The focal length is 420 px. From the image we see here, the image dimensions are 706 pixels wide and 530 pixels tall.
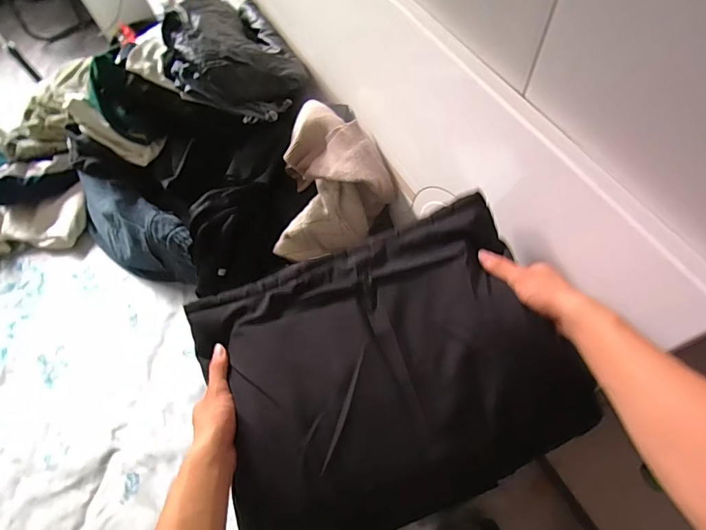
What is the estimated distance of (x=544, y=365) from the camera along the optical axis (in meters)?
0.470

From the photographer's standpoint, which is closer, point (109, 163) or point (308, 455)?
point (308, 455)

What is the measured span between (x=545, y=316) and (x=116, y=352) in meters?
0.951

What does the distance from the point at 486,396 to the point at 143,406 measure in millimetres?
803

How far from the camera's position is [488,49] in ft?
2.349

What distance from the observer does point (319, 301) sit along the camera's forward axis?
526 mm

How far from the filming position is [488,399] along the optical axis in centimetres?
45.8

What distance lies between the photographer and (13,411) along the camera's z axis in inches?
38.13

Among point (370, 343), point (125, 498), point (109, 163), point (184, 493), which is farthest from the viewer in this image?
point (109, 163)

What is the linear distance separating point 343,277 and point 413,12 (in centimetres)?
41.3

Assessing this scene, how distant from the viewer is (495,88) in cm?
55.9

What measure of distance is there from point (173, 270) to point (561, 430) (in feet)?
2.937

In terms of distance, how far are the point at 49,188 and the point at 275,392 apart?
1.033 m

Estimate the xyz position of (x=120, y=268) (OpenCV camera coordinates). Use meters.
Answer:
(-0.604, 0.008, 1.101)

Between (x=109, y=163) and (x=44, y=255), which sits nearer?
(x=109, y=163)

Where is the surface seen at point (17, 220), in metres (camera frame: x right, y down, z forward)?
(-0.902, -0.119, 1.140)

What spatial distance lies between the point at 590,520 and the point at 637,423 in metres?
1.018

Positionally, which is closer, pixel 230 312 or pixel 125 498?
pixel 230 312

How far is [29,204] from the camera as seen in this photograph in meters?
1.138

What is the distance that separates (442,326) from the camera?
0.472m

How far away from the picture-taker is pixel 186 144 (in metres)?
0.956

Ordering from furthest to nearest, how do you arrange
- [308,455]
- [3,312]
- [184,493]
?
[3,312], [308,455], [184,493]

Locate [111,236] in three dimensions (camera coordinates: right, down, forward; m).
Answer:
(-0.611, -0.072, 1.072)
